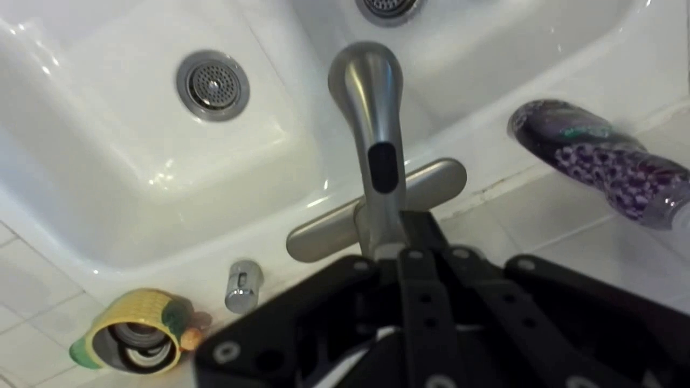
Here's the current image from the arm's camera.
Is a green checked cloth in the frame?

No

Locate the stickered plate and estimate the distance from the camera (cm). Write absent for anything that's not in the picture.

absent

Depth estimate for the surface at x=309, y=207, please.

53.0 cm

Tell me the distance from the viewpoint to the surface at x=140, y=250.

59.3 cm

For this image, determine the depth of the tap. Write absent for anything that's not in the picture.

26.1 cm

